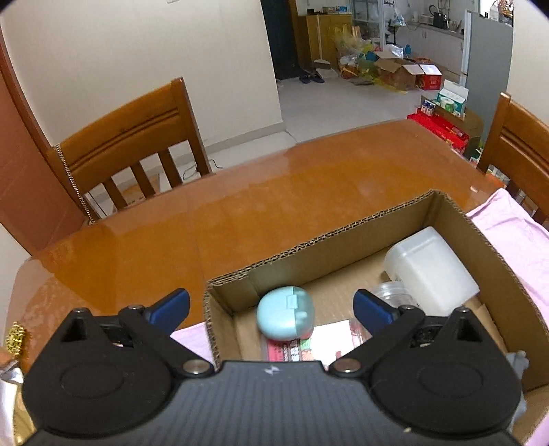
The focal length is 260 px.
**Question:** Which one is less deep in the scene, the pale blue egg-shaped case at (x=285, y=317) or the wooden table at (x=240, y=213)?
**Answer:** The pale blue egg-shaped case is closest.

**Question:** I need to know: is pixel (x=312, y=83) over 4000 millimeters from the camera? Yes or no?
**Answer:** no

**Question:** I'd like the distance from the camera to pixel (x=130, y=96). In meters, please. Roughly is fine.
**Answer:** Around 1.38 meters.

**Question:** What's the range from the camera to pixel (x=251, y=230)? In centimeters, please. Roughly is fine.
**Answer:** Approximately 33 centimeters.

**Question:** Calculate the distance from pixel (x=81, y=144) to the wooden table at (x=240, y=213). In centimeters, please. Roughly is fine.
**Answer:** 47 centimeters or so.

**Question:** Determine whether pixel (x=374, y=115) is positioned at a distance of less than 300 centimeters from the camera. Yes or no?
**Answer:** yes

